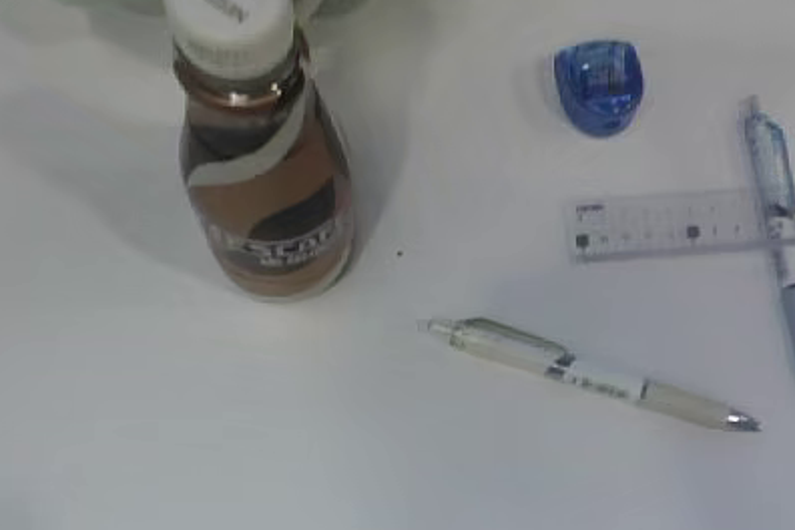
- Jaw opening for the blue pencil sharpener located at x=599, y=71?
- 3.7 cm
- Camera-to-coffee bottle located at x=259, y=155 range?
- 30.3 cm
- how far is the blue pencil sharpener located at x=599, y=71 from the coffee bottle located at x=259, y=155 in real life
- 19.0 cm
